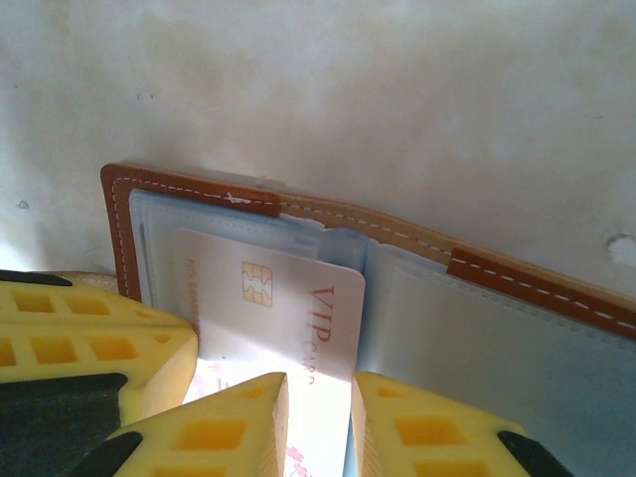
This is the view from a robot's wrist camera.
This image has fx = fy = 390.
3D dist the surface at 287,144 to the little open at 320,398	6.6 centimeters
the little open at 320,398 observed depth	10.3 centimeters
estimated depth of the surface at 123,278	12.5 centimeters
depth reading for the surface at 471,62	7.3 centimeters
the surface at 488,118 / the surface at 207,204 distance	6.9 centimeters
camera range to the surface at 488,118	7.6 centimeters
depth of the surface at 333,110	8.6 centimeters
